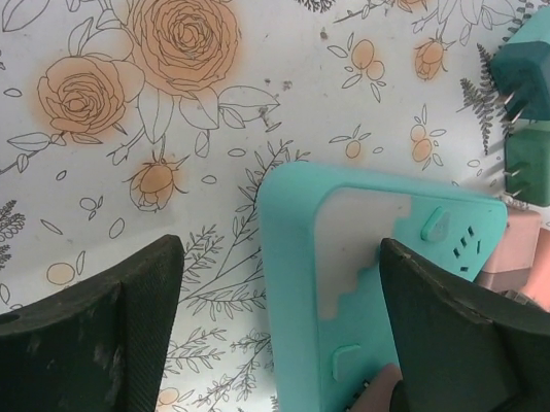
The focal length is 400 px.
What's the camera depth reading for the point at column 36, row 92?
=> 12.9 centimetres
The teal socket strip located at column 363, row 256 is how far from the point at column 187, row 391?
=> 10.8 centimetres
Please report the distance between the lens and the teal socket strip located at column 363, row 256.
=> 14.7 centimetres
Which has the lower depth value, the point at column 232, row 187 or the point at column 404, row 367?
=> the point at column 404, row 367
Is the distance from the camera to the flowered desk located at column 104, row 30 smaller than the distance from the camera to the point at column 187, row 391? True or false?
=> true
